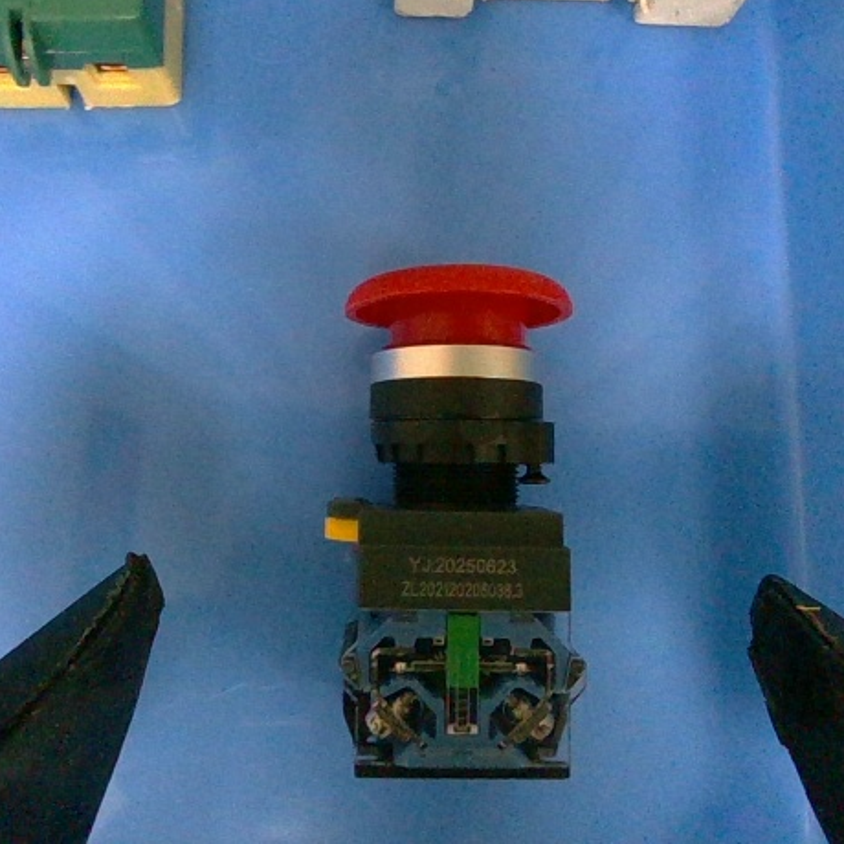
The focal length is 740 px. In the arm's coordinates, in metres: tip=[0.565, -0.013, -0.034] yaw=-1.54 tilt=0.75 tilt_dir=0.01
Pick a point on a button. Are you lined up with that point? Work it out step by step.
Button: at (461, 516)
Spot straight below the gripper: (438, 569)
Offset right in the image ≈ 0.003 m
Offset up in the image ≈ 0.008 m
Image right, in the arm's axes = (cos(yaw), sin(yaw)) = (cos(-1.54), sin(-1.54)) = (0.031, -1.000)
Image up, in the arm's axes = (-sin(yaw), cos(yaw)) = (1.000, 0.031)
Move = offset right × image right + offset up × image up = 0.003 × (0.031, -1.000) + 0.008 × (1.000, 0.031) = (0.008, -0.003) m
New position = tip + move = (0.565, -0.013) + (0.008, -0.003) = (0.573, -0.016) m
Length of the move = √(0.008² + (-0.003)²) = 0.009 m
Lined up (within 0.02 m)? 0.009 < 0.02, so yes
